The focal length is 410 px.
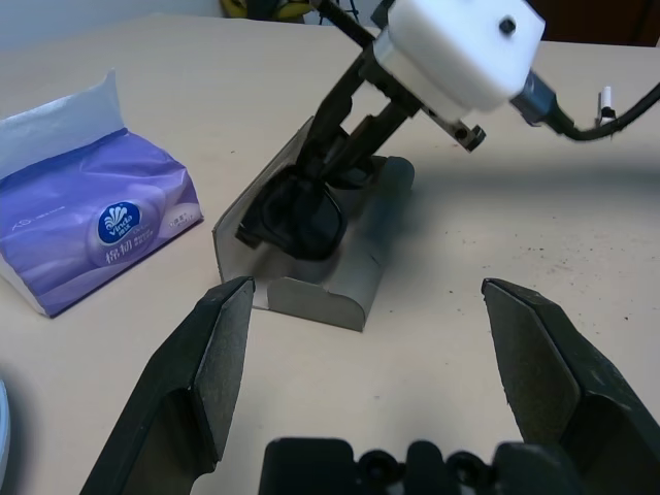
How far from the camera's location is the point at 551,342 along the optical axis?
0.084 meters

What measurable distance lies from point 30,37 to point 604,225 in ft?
5.006

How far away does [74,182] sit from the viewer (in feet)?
0.804

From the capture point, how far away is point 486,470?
0.056 metres

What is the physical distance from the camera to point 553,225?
0.899ft

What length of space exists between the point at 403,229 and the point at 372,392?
127mm

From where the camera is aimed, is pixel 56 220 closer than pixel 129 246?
Yes

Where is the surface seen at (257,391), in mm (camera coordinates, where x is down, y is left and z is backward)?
(68, 35, -194)

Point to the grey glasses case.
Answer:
(331, 278)

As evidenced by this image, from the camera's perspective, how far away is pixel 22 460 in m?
0.176

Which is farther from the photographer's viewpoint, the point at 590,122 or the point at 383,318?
the point at 590,122

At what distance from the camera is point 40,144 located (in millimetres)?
232

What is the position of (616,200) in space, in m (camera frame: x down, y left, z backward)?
(-0.036, -0.207, -0.292)

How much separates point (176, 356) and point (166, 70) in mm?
660

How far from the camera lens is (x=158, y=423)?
69 mm

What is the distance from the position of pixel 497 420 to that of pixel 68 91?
0.675m

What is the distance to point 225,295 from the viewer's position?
102 mm

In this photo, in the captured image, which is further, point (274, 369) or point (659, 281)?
point (659, 281)
